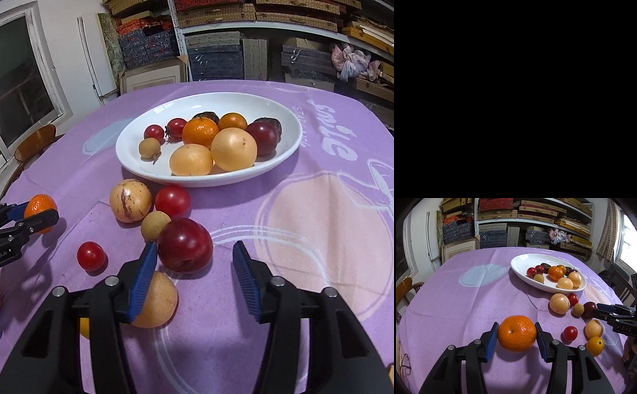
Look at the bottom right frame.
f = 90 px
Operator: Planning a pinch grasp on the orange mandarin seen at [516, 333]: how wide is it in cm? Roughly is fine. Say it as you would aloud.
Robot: Five centimetres.
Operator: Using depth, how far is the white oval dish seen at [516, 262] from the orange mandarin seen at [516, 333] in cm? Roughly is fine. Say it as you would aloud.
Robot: Twenty-six centimetres.
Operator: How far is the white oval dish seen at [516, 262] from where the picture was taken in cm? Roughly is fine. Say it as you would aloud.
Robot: Twenty-nine centimetres.
